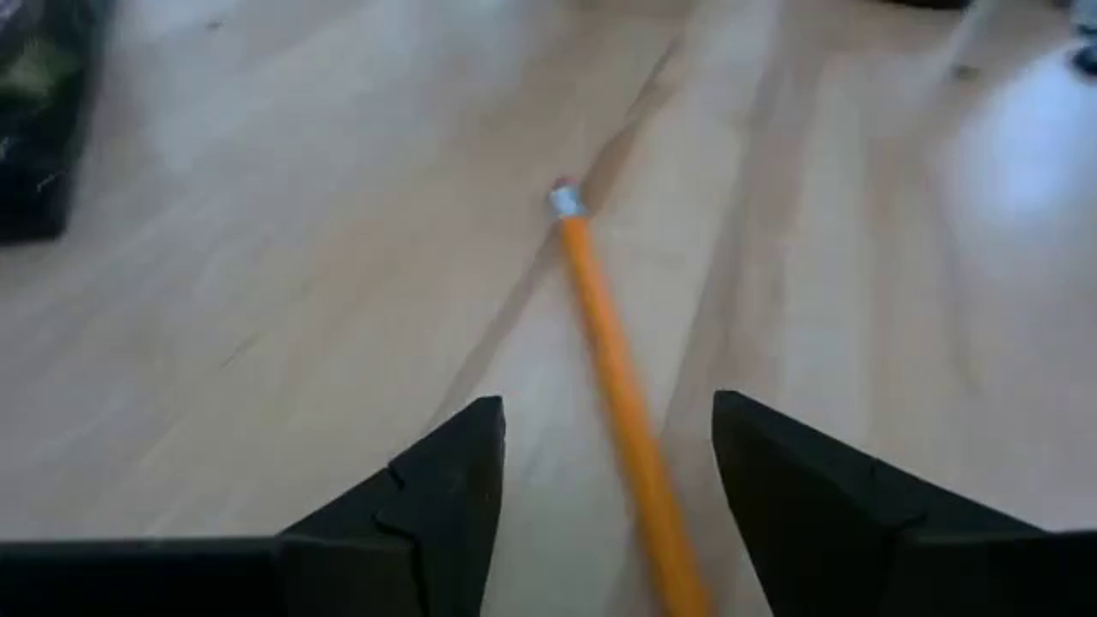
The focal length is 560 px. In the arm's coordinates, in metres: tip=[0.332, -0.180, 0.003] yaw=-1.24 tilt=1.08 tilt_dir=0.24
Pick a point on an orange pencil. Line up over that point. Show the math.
Orange pencil: pixel (619, 395)
Spot straight below the gripper: (588, 447)
Error right in the image ~ 0.007 m
Error up in the image ~ 0.012 m
Image right, in the arm's axes = (cos(yaw), sin(yaw)) = (cos(-1.24), sin(-1.24)) = (0.325, -0.946)
Image up, in the arm's axes = (-sin(yaw), cos(yaw)) = (0.946, 0.325)
Move = error right * image right + error up * image up = 0.007 * (0.325, -0.946) + 0.012 * (0.946, 0.325) = (0.014, -0.003) m
Goal = tip + move = (0.332, -0.180) + (0.014, -0.003) = (0.346, -0.183) m
Length of the move = sqrt(0.014**2 + (-0.003)**2) = 0.014 m
Lined up to begin with (within 0.02 m)? 0.014 < 0.02, so yes
